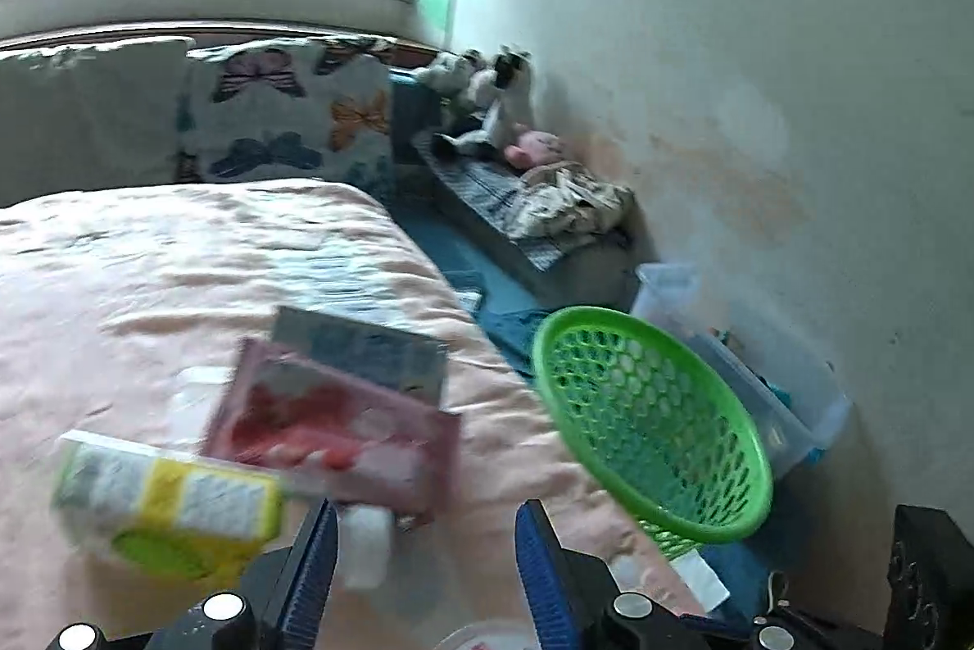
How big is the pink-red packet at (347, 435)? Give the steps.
Physical size ≈ 12.5 cm
Edge pixels: (225, 393), (453, 472)
Size in pixels = √((453 - 225)² + (472 - 393)²) = 241 px
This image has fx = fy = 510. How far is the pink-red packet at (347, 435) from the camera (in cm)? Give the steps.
Distance = focal length × physical size / size in pixels = 510 × 12.5 / 241 = 26.5 cm
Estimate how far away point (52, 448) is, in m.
0.24
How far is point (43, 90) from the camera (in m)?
0.71
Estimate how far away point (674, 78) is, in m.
0.90
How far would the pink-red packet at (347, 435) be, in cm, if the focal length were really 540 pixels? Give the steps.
Distance = focal length × physical size / size in pixels = 540 × 12.5 / 241 = 28.0 cm
